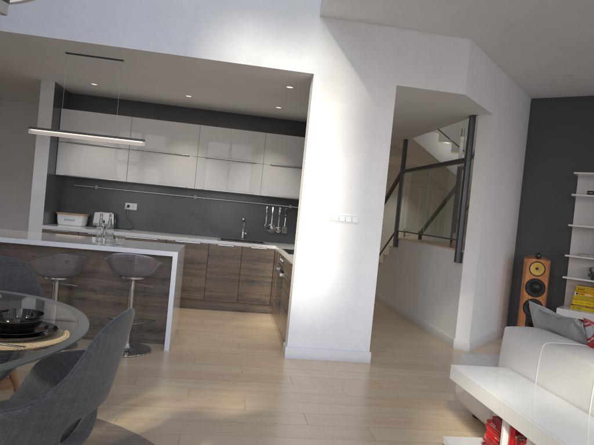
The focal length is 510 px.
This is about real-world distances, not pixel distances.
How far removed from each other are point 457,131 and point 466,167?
358 cm

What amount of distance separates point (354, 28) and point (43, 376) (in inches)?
146

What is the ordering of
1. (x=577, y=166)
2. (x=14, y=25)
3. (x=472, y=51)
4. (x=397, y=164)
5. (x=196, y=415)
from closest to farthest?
1. (x=196, y=415)
2. (x=14, y=25)
3. (x=472, y=51)
4. (x=577, y=166)
5. (x=397, y=164)

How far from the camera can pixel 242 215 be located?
22.4ft

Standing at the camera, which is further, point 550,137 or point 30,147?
point 30,147

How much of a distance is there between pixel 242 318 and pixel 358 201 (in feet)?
7.24

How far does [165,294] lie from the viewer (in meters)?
4.56

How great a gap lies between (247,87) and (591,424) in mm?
4165

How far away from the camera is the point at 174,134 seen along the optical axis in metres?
6.35

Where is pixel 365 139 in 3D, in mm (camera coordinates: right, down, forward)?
(609, -732, 4558)

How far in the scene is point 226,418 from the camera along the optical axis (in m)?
3.12

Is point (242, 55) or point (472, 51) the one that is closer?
point (242, 55)

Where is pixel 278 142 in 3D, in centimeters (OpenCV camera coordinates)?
(-24, -101, 653)

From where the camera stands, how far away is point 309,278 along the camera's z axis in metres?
4.53

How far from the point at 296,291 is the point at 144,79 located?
273 cm

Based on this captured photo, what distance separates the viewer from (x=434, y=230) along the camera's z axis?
6214 mm

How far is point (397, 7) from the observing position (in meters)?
4.12

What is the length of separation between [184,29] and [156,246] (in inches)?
75.0

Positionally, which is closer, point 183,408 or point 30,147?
point 183,408

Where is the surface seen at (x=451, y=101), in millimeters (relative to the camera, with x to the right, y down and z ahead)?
(1491, -1172, 4962)

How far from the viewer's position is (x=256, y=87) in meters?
5.18

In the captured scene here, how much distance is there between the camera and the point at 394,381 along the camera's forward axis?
4.16 meters

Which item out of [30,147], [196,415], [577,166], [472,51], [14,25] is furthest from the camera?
[30,147]
